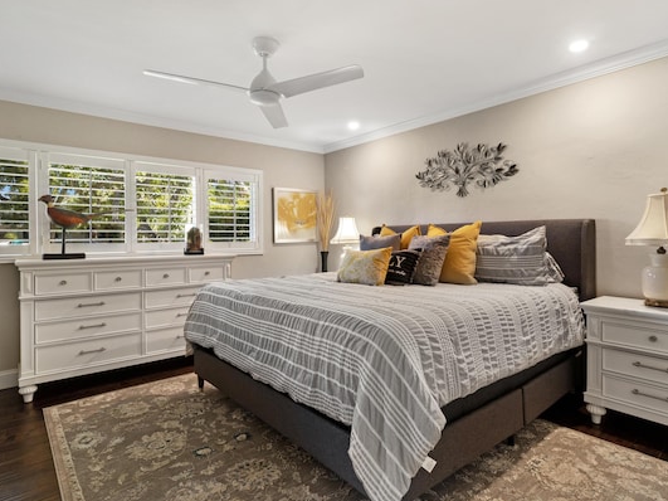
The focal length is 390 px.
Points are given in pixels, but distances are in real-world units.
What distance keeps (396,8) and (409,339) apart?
184 centimetres

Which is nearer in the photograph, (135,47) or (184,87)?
(135,47)

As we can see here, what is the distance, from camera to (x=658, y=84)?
2.73m

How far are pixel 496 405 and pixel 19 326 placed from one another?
12.4 feet

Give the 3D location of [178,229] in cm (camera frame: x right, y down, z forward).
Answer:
(-171, -22, 432)

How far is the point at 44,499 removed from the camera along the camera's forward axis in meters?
1.84

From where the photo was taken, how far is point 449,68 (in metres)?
3.05

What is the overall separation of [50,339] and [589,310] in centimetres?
401

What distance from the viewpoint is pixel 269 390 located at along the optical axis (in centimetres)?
223

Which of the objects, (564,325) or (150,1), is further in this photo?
(564,325)

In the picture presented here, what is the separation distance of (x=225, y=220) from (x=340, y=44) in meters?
2.64

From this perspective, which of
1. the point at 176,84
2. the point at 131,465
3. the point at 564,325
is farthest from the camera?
the point at 176,84

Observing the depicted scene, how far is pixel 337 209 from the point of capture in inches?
214

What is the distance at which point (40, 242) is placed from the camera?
3535 millimetres

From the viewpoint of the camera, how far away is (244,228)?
4.85 m

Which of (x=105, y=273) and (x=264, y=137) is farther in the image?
(x=264, y=137)

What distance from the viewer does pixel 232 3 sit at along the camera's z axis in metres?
2.16

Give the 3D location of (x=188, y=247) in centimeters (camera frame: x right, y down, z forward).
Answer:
(-155, -3, 417)

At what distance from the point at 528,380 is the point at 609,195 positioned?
1.63 metres

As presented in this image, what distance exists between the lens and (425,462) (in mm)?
1545

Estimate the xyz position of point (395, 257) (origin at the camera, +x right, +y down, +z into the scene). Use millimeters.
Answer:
(479, 56, 3061)

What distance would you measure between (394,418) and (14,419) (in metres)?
2.78

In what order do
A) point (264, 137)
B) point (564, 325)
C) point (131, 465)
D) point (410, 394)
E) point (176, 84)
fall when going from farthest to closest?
point (264, 137) > point (176, 84) > point (564, 325) > point (131, 465) > point (410, 394)
